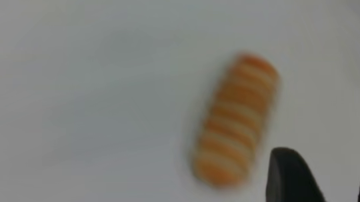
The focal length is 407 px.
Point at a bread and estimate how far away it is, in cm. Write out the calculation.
Location: (236, 120)
Endpoints: (213, 186), (257, 57)
Apparent span = √((257 - 213)² + (186 - 57)²) = 136 px
Physical span ≈ 14.7 cm
Distance = focal length · physical span / apparent span = 407 · 14.7 / 136 = 44.0 cm
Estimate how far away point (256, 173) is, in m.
0.427
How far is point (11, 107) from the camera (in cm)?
47.1
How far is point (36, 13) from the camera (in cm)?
53.2
